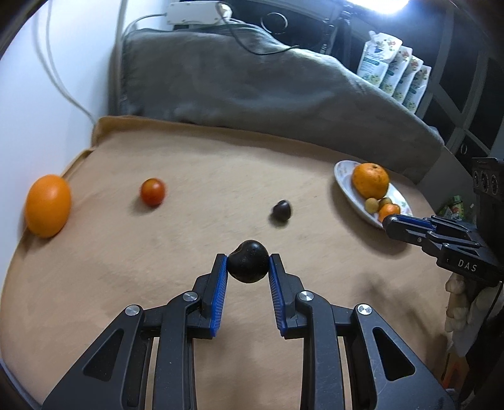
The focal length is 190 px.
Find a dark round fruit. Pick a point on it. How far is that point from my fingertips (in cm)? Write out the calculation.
Where the fingertips would meet: pixel (247, 260), depth ~ 13.1 cm
Dark round fruit: pixel (247, 265), depth ~ 10.9 cm
Ahead = object depth - fingertip depth = 10.9 - 13.1 = -2.2 cm
Right of the fingertips ~ 0.0 cm
Down from the fingertips ~ -0.3 cm
Total distance = sqrt(ahead**2 + right**2 + down**2) = sqrt((-2.2)**2 + 0.0**2 + (-0.3)**2) = 2.2 cm
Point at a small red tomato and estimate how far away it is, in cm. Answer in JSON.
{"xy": [153, 188], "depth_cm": 19.2}
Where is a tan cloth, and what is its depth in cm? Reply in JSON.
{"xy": [118, 254], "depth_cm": 15.2}
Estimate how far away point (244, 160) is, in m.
0.296
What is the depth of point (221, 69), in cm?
25.2
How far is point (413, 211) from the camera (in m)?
0.332
